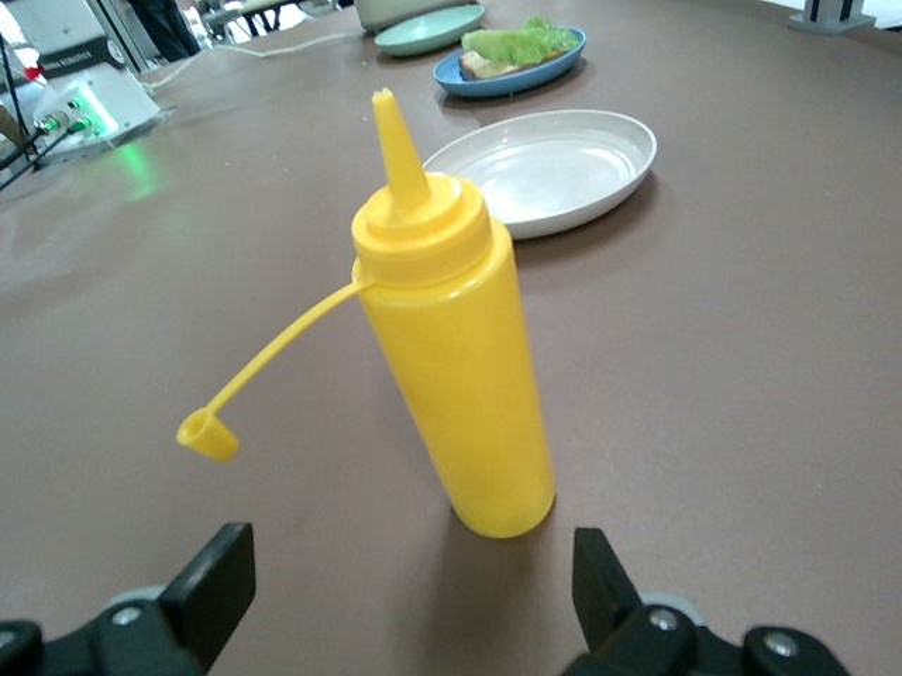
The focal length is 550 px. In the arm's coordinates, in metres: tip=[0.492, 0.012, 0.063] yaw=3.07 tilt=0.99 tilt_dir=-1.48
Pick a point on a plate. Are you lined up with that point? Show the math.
Plate: at (553, 169)
Where the gripper would land if lowered vertically: (470, 626)
Offset right in the image: about 0.086 m
Offset up in the image: about 0.358 m
Image right, in the arm's axes = (cos(yaw), sin(yaw)) = (cos(3.07), sin(3.07)) = (-0.997, 0.072)
Image up, in the arm's axes = (-sin(yaw), cos(yaw)) = (-0.072, -0.997)
Move = offset right * image right + offset up * image up = 0.086 * (-0.997, 0.072) + 0.358 * (-0.072, -0.997) = (-0.112, -0.351) m
New position = tip + move = (0.492, 0.012) + (-0.112, -0.351) = (0.380, -0.339) m
Distance to move = sqrt((-0.112)^2 + (-0.351)^2) = 0.368 m
Lined up (within 0.02 m)? 0.368 >= 0.02, so no
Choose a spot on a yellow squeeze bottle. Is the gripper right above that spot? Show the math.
Yellow squeeze bottle: at (437, 288)
Where the gripper would land if lowered vertically: (470, 626)
Offset right in the image: about 0.024 m, after correcting for the viewing angle (in raw pixels, the point is left of the landing spot)
Offset up in the image: about 0.032 m
Image right, in the arm's axes = (cos(yaw), sin(yaw)) = (cos(3.07), sin(3.07)) = (-0.997, 0.072)
Image up, in the arm's axes = (-sin(yaw), cos(yaw)) = (-0.072, -0.997)
Move = offset right * image right + offset up * image up = 0.024 * (-0.997, 0.072) + 0.032 * (-0.072, -0.997) = (-0.026, -0.030) m
New position = tip + move = (0.492, 0.012) + (-0.026, -0.030) = (0.466, -0.018) m
Distance to move = sqrt((-0.026)^2 + (-0.030)^2) = 0.040 m
Lined up (within 0.02 m)? 0.040 >= 0.02, so no
